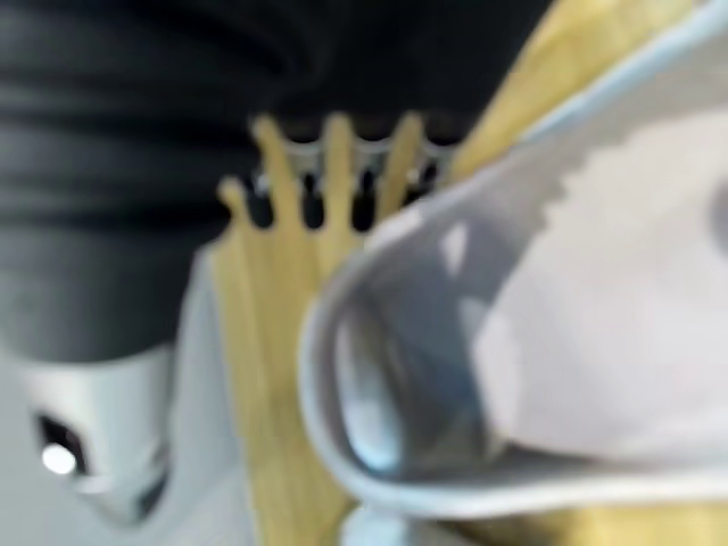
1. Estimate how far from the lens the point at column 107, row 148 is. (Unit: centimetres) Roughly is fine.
6 cm
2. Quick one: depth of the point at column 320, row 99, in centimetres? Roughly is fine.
7 cm
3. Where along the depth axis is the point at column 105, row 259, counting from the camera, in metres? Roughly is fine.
0.07 m
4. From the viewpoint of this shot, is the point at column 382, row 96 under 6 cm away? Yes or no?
No
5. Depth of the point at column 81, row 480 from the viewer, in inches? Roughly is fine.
4 in
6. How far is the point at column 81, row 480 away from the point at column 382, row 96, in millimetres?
133 mm
